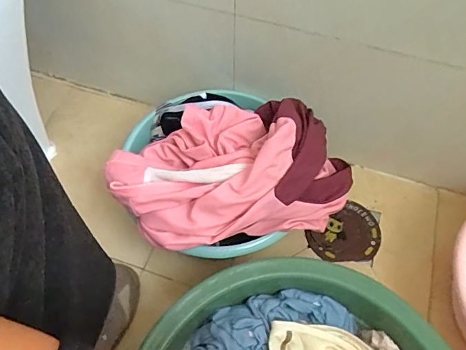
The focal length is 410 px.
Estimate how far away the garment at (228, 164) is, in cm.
53.5
